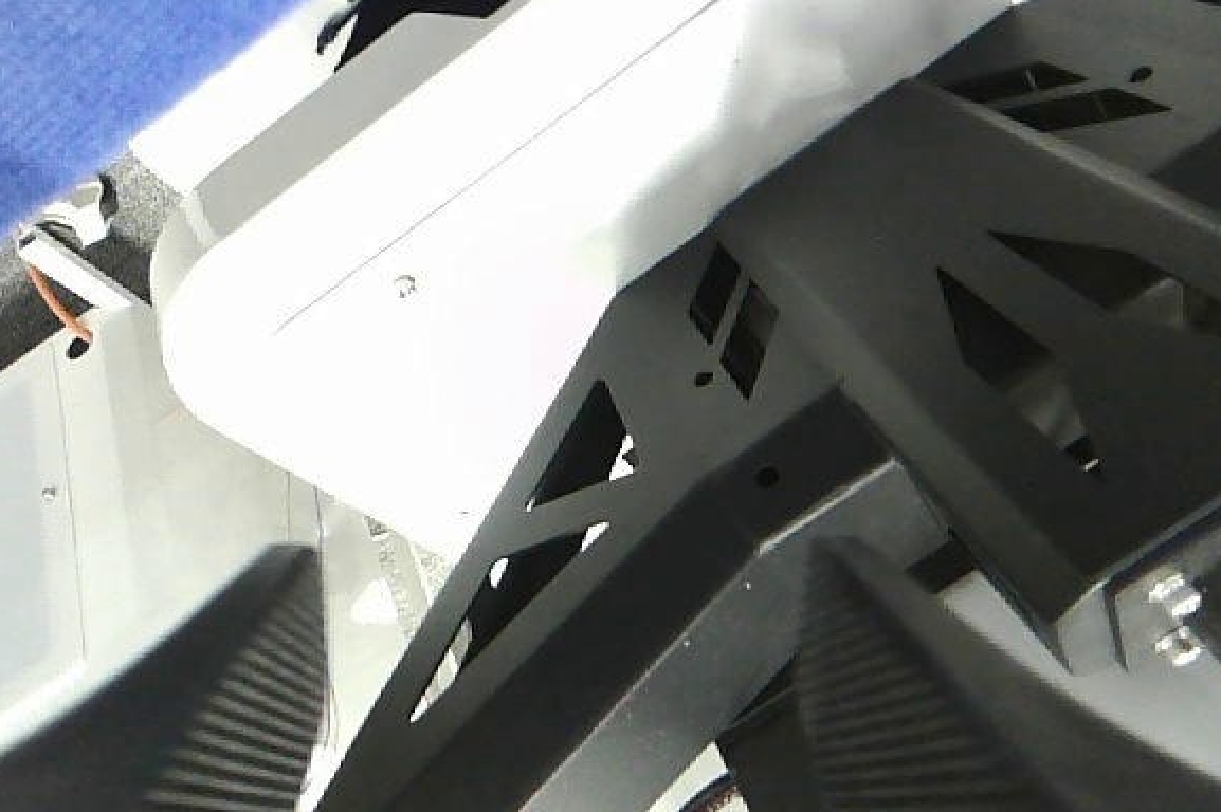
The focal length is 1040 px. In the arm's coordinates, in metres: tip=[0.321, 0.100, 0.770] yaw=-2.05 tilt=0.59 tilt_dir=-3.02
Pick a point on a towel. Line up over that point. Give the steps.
Towel: at (102, 53)
Where the gripper would land: (449, 348)
Gap right in the picture: about -0.030 m
Gap up in the picture: about 0.054 m
Picture right, in the arm's axes = (cos(yaw), sin(yaw)) = (cos(-2.05), sin(-2.05)) = (-0.461, -0.887)
Picture up, in the arm's axes = (-sin(yaw), cos(yaw)) = (0.887, -0.461)
Move = gap right * picture right + gap up * picture up = -0.030 * (-0.461, -0.887) + 0.054 * (0.887, -0.461) = (0.062, 0.002) m
Goal = tip + move = (0.321, 0.100) + (0.062, 0.002) = (0.383, 0.102) m
Length of the move = sqrt(0.062^2 + 0.002^2) = 0.062 m
Lined up before moving (within 0.02 m)? 0.062 >= 0.02, so no
